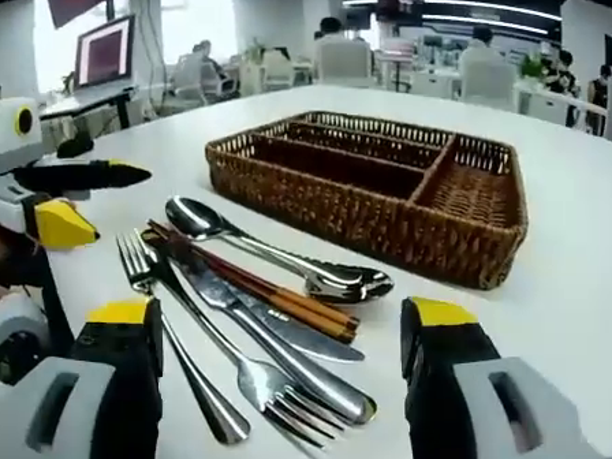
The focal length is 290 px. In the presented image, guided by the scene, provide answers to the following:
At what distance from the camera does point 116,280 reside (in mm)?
202

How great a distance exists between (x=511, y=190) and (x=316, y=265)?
249 millimetres

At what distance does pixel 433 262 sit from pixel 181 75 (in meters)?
3.055

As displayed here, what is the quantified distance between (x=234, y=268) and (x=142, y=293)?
76 millimetres

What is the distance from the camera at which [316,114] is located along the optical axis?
1.562 feet

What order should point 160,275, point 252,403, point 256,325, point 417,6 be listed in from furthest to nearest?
point 417,6 → point 160,275 → point 256,325 → point 252,403

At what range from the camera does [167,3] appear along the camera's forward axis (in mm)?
2999

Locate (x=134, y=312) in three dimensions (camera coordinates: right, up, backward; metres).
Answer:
(-0.059, -0.032, -0.087)

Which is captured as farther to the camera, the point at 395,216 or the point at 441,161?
the point at 441,161

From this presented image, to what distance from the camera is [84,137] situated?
0.499m

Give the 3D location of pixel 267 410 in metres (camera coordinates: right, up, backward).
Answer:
(-0.017, -0.096, -0.130)

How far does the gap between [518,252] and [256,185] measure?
0.279 meters

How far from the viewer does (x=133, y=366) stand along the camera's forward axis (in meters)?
0.064

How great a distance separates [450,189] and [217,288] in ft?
0.921

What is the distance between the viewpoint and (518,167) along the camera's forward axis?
26.8 centimetres

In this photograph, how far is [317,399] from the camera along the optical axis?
136 mm

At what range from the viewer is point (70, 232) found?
0.128 m

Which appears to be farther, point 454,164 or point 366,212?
point 454,164

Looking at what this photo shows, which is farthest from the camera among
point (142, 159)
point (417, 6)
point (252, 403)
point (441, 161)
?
point (417, 6)

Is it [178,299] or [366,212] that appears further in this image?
[366,212]

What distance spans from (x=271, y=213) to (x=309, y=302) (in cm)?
13.2

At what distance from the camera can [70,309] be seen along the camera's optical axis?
166mm

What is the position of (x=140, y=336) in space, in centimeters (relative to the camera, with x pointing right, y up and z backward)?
(-5.0, -3.6, -7.6)
